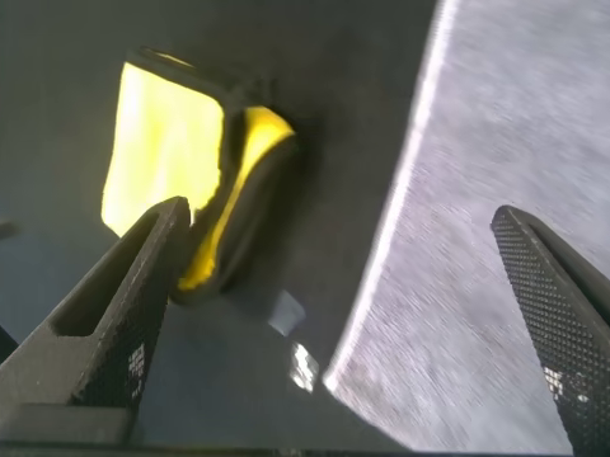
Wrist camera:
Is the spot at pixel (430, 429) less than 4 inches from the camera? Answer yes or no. No.
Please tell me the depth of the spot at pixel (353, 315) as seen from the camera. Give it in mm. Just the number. 243
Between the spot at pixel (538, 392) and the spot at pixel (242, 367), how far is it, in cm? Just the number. 19.7
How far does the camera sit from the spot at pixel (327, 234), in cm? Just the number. 25.4
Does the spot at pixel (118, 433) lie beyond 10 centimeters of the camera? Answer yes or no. No.
